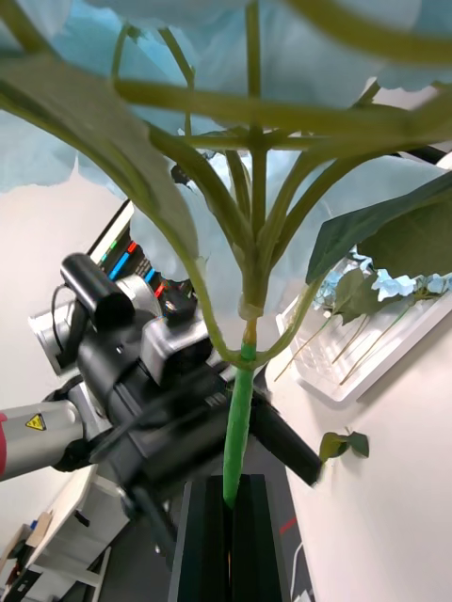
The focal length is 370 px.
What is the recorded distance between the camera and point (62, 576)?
330.8cm

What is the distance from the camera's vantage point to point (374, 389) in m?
0.645

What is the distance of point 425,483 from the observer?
0.477 meters

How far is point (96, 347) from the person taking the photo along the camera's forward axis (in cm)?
30.2

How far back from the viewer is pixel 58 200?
6.841 feet

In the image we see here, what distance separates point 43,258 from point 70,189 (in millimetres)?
431

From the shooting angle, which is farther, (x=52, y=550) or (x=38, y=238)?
(x=52, y=550)

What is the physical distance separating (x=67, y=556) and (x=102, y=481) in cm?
135.9

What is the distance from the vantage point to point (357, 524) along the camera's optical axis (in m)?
0.530

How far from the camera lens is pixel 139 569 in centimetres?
268.0

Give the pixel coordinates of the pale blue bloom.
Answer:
(282,47)

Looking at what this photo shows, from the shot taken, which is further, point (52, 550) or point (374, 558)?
point (52, 550)

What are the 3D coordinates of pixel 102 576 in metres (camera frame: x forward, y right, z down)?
(3.180, -1.034, 2.386)

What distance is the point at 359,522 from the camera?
0.528 meters

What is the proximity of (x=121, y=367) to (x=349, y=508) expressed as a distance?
0.470 m

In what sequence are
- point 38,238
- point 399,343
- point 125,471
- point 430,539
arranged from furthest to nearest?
point 38,238, point 399,343, point 430,539, point 125,471

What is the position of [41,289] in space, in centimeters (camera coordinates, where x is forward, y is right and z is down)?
(220.9, -107.4, -7.8)

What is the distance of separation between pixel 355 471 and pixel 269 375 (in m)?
0.432
